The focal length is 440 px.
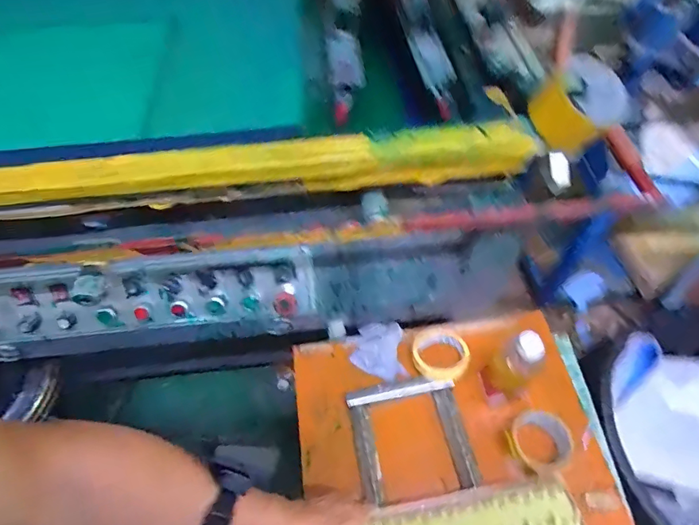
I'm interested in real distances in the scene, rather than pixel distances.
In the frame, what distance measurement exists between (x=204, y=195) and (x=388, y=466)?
1.581 feet

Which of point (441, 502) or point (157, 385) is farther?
point (157, 385)

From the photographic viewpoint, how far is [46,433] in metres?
0.35

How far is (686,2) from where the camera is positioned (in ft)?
2.76

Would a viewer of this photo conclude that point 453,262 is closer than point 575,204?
No

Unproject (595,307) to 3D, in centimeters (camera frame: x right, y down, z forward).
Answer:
(79.8, 14.4, 142.1)

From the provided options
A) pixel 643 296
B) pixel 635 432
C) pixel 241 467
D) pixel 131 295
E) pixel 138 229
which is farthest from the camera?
pixel 643 296

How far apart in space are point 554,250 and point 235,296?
0.96m

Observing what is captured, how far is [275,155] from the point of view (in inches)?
19.51

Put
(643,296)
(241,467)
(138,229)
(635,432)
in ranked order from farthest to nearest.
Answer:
(643,296)
(635,432)
(138,229)
(241,467)

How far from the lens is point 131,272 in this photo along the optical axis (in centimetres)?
69.5

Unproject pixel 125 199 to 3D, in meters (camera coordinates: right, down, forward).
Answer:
(-0.272, -0.076, 0.534)

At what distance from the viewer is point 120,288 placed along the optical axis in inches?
27.94

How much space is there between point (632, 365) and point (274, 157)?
81.1cm

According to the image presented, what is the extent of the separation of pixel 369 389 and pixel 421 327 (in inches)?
6.38

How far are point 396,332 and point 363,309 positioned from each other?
71 mm

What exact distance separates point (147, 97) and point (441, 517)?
1150 millimetres

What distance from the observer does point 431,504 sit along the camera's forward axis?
1.958 ft

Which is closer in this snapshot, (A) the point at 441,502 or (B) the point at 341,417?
(A) the point at 441,502

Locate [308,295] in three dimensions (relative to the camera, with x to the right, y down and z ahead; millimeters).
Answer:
(-70, 56, 744)

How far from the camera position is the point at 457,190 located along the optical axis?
0.65 m

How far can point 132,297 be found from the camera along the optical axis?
714mm

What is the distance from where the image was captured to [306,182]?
0.53 m
